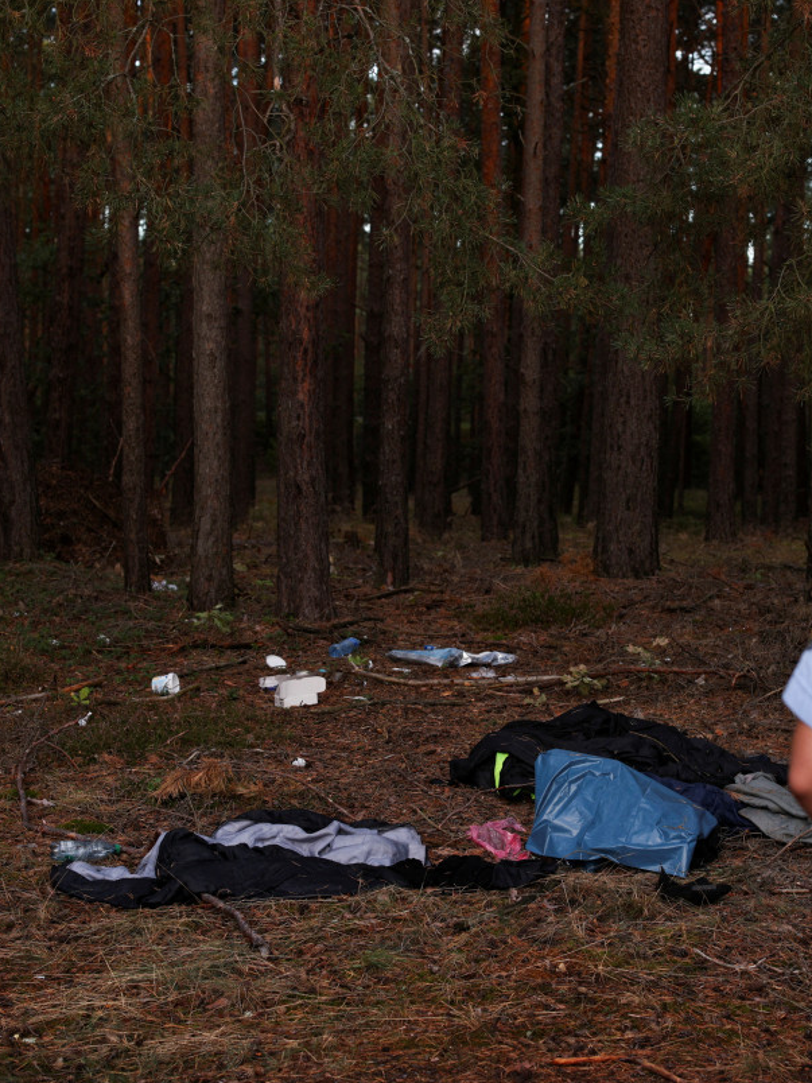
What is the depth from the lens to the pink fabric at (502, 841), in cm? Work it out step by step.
Opposite edges: (469, 838), (525, 838)
Real size parallel to the image plane ≈ 26.6 cm
Size in the image = 525 − 469 = 56 px
Focal length ≈ 1350 px
Depth = focal length × real size ÷ size in the image = 1350 × 26.6 ÷ 56 = 641.2 cm
